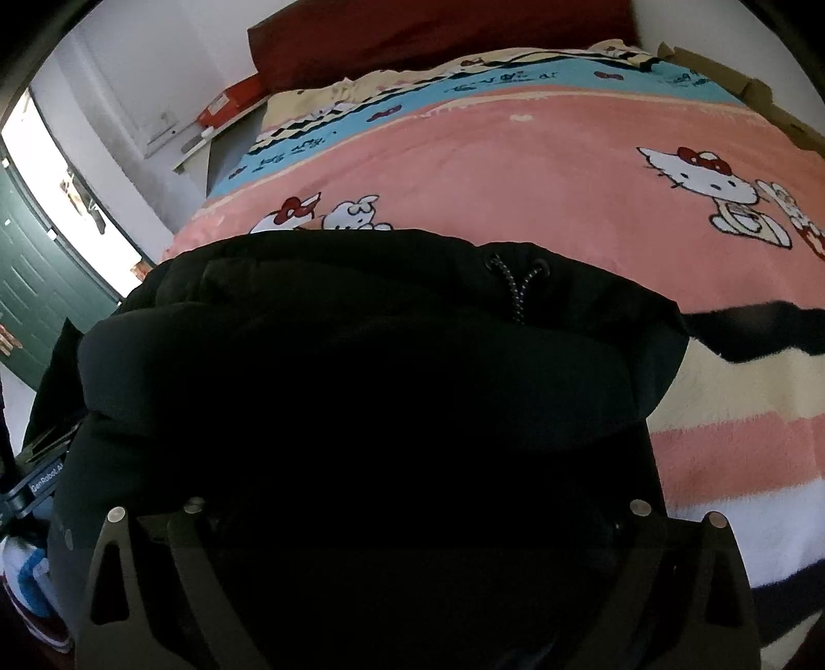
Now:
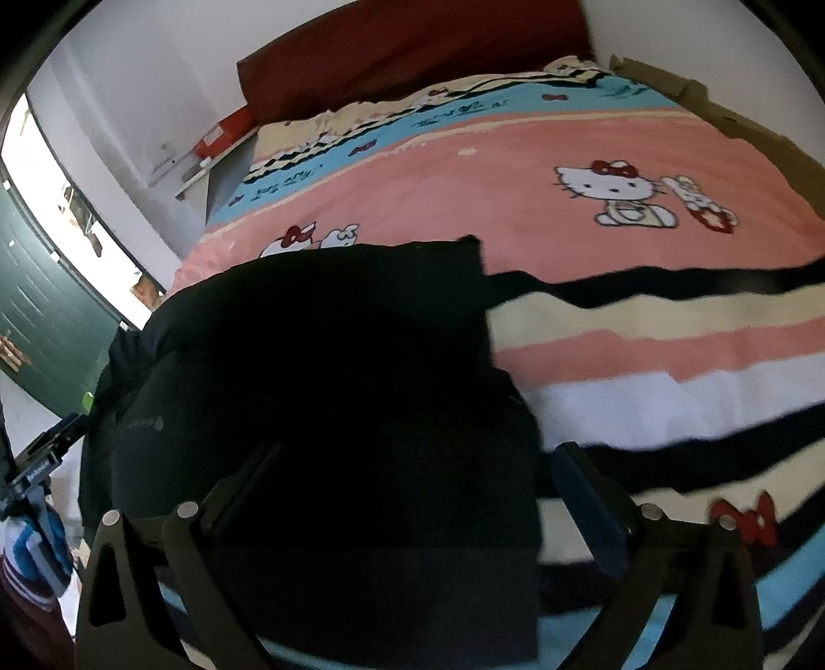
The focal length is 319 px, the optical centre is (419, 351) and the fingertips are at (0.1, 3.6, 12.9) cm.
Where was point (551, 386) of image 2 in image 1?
[698, 506]
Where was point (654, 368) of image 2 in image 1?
[814, 476]
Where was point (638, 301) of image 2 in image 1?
[791, 363]
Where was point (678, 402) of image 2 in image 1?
out of view
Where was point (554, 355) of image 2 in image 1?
[708, 454]
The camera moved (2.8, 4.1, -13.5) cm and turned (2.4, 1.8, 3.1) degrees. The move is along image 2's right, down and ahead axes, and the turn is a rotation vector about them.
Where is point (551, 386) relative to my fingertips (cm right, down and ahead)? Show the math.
Same point in image 1: (698, 506)
Lens distortion: too large to triangulate
Depth ≈ 21.5 cm
Right of the camera ≈ 9.6 cm
Down from the camera ≈ 2.5 cm
From the fingertips = (right, down, depth) - fingertips = (9.6, 2.5, 21.5) - (0.1, 3.6, 12.9) = (9.5, -1.1, 8.6) cm
Would the fingertips close on that exact spot? no
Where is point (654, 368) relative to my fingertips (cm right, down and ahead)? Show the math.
Same point in image 1: (814, 476)
Lens distortion: too large to triangulate
Depth ≈ 19.0 cm
Right of the camera ≈ 17.5 cm
Down from the camera ≈ 1.3 cm
From the fingertips = (right, down, depth) - fingertips = (17.5, 1.3, 19.0) - (0.1, 3.6, 12.9) = (17.4, -2.3, 6.1) cm
Would the fingertips close on that exact spot? no
